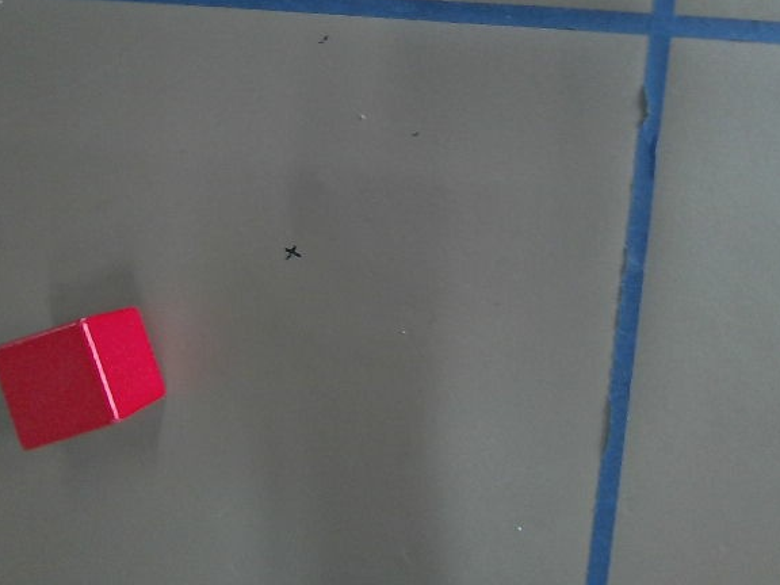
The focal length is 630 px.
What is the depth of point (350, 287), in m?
0.31
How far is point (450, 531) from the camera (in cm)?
31.3
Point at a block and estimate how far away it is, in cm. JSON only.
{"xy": [75, 378], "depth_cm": 27.6}
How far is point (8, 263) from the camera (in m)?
0.33
